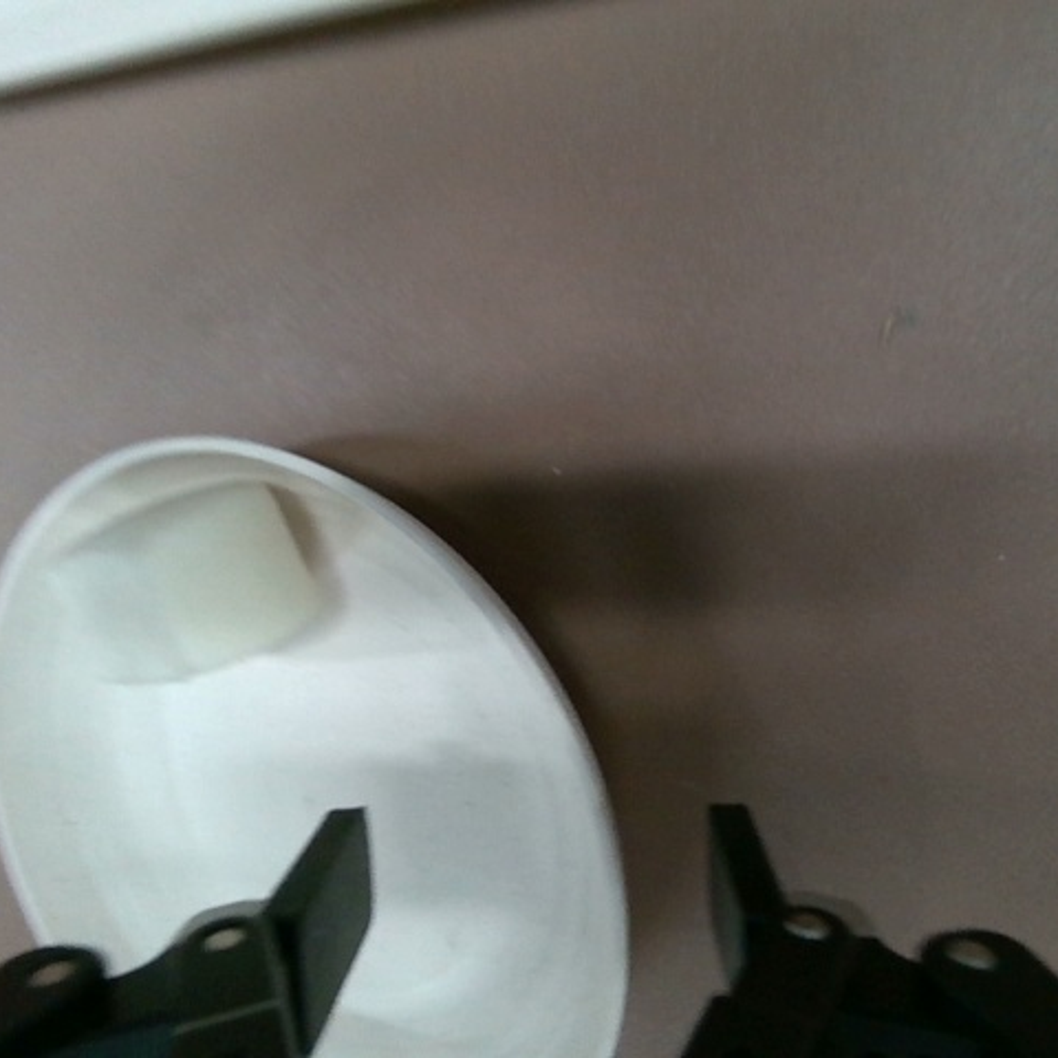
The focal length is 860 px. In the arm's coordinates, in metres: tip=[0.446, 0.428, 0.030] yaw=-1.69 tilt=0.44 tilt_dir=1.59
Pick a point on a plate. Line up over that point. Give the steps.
Plate: pixel (150, 805)
Going straight down, the gripper lands at: (582, 796)
Error right in the image ~ -0.132 m
Error up in the image ~ -0.029 m
Image right, in the arm's axes = (cos(yaw), sin(yaw)) = (cos(-1.69), sin(-1.69)) = (-0.119, -0.993)
Image up, in the arm's axes = (-sin(yaw), cos(yaw)) = (0.993, -0.119)
Move = error right * image right + error up * image up = -0.132 * (-0.119, -0.993) + (-0.029) * (0.993, -0.119) = (-0.013, 0.135) m
New position = tip + move = (0.446, 0.428) + (-0.013, 0.135) = (0.433, 0.563) m
Length of the move = sqrt((-0.013)**2 + 0.135**2) = 0.136 m
Lined up already (within 0.02 m)? 0.136 >= 0.02, so no
